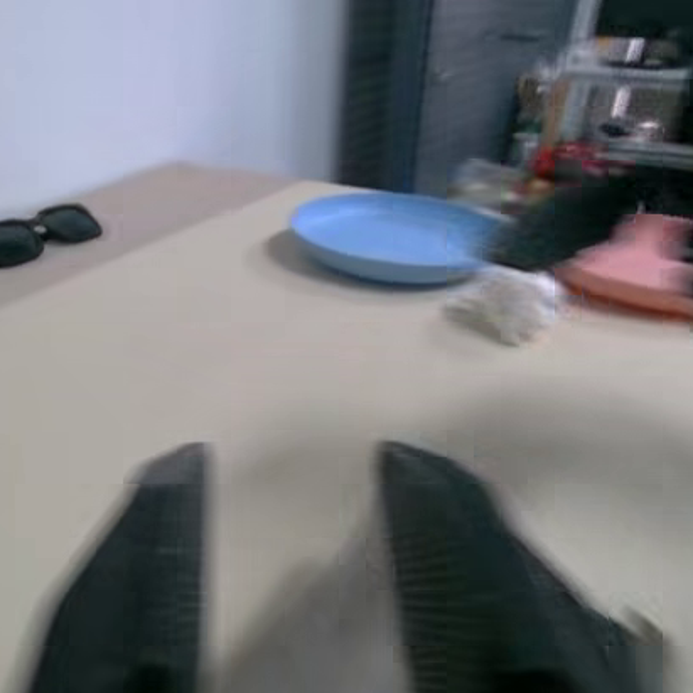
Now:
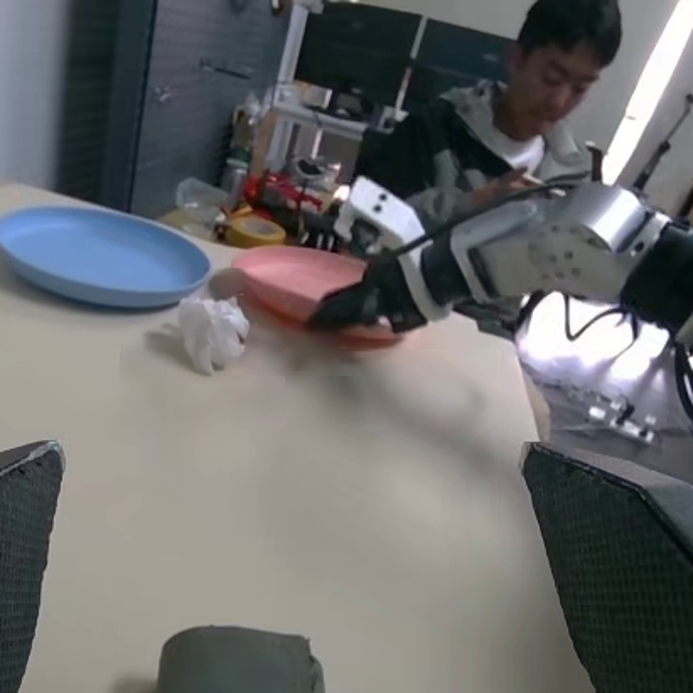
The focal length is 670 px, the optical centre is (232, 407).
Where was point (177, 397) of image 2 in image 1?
[483, 368]
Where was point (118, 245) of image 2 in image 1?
[409, 226]
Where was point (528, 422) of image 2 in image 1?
out of view
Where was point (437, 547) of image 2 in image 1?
out of view
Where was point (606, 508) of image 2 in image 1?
on the gripper
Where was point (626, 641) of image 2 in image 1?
on the gripper
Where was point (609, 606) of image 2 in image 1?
on the gripper
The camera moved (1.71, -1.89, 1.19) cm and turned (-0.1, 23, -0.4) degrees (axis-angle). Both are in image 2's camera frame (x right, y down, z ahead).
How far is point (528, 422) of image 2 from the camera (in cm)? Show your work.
Same point in image 1: out of view, so can't triangulate
Depth by eye ≈ 51.9 cm
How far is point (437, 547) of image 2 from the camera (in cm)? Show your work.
Same point in image 1: out of view, so can't triangulate
Depth by eye ≈ 35.7 cm
